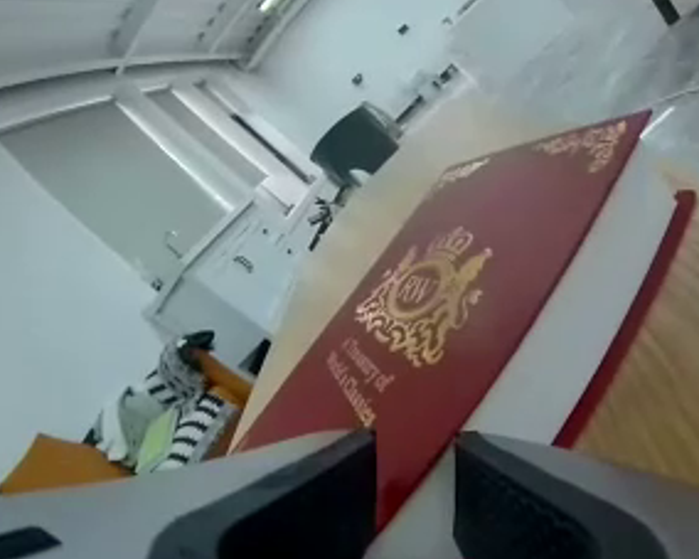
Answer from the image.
The depth at pixel (271, 363) is 0.54 meters.
Measured from the camera, pixel (247, 281) is 2.22 meters away.
Of pixel (380, 6) and pixel (220, 316), the more distant from the viewpoint is pixel (380, 6).
Of pixel (143, 55) and pixel (419, 35), nearest the camera position is pixel (143, 55).
Pixel (180, 360) has a depth from the camera of 1.39 meters.
